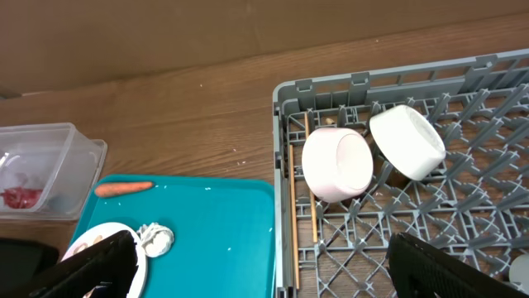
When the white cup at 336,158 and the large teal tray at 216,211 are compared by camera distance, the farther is the large teal tray.
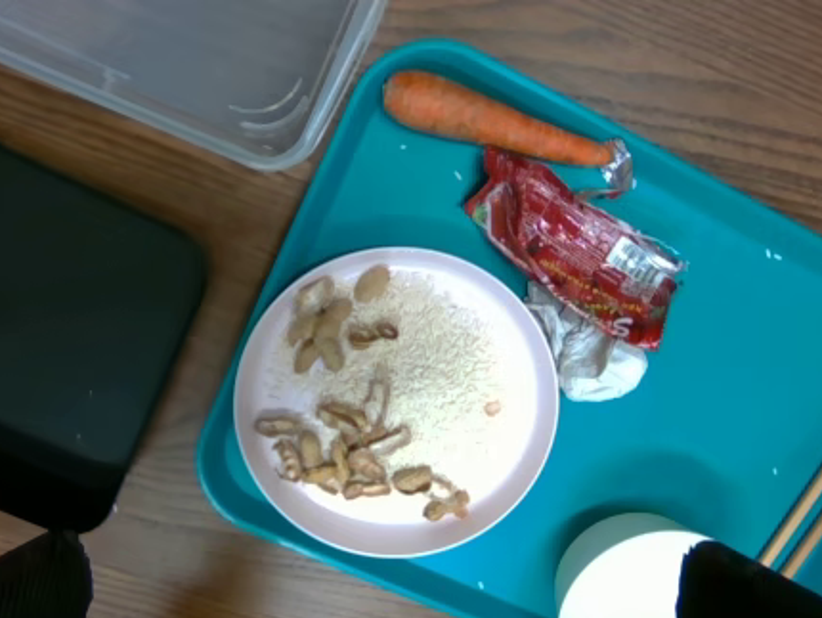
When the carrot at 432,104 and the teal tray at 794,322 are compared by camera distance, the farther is the teal tray.
